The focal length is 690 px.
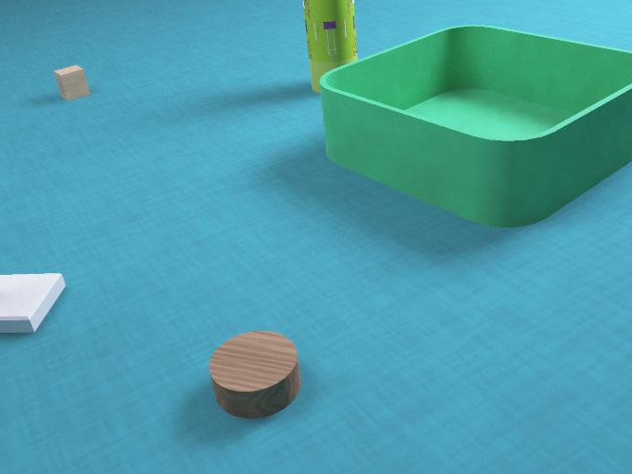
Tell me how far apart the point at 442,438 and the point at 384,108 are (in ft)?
1.00

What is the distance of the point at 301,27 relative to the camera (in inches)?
43.93

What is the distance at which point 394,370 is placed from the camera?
0.43 m

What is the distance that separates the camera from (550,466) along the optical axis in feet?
1.17

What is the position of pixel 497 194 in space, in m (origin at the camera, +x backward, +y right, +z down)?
(-0.538, 0.143, -0.033)

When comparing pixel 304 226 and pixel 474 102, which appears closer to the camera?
pixel 304 226

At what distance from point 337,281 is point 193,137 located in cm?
33.0

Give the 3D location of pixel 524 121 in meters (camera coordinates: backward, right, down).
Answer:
(-0.714, 0.217, -0.120)

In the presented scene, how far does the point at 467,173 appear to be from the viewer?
1.789 feet

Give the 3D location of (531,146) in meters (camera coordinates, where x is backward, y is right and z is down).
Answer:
(-0.514, 0.161, -0.068)

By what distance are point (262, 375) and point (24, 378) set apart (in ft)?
0.55

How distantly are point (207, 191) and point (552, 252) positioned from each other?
318 mm

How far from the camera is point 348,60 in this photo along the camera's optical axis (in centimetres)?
82.7

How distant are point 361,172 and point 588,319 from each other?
27.0 cm

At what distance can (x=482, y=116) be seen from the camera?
0.74 meters

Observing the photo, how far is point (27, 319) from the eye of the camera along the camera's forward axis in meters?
0.49

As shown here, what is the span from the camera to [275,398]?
0.40m

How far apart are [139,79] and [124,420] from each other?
0.65 m

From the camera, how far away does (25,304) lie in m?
0.50
